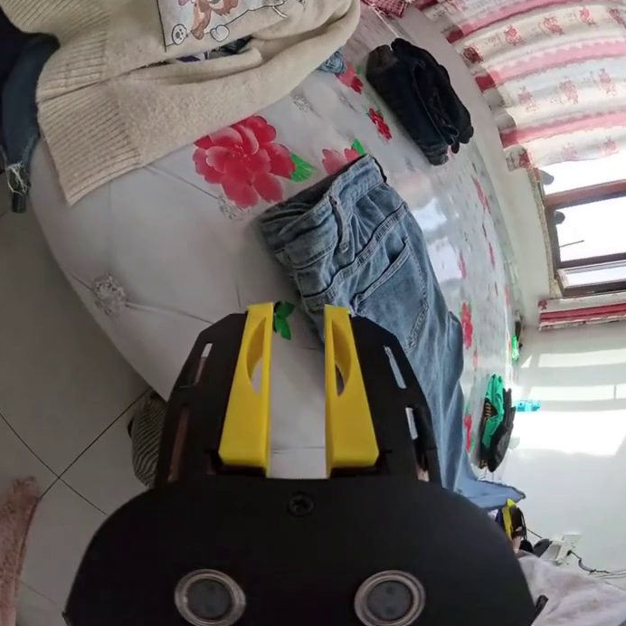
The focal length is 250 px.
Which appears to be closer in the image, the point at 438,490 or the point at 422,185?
the point at 438,490

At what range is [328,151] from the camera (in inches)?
12.43

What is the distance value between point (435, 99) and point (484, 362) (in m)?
0.877

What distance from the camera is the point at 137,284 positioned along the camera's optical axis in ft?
0.530

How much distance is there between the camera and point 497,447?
29.58 inches

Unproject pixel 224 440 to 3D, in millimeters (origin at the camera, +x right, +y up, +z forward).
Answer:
(-24, -36, 64)

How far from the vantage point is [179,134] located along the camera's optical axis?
16.2cm

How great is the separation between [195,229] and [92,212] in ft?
0.282

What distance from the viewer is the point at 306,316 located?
258mm

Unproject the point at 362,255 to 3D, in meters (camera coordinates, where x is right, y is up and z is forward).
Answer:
(0.051, 0.059, 0.257)

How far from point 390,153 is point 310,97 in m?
0.216

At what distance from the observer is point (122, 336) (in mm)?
155

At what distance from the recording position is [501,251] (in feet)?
4.808

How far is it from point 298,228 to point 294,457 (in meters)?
0.225

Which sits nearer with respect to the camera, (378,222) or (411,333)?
(378,222)

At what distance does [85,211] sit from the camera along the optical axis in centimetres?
13.3

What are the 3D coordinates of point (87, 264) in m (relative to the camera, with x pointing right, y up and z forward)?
(-0.167, 0.035, 0.141)

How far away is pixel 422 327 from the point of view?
378 mm

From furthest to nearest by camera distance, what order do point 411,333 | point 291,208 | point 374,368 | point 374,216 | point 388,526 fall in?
point 411,333 → point 374,216 → point 291,208 → point 374,368 → point 388,526

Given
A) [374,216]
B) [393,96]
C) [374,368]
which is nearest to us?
[374,368]

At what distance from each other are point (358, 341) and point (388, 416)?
3.4 centimetres

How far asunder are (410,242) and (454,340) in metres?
0.264

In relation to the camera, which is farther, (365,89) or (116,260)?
(365,89)
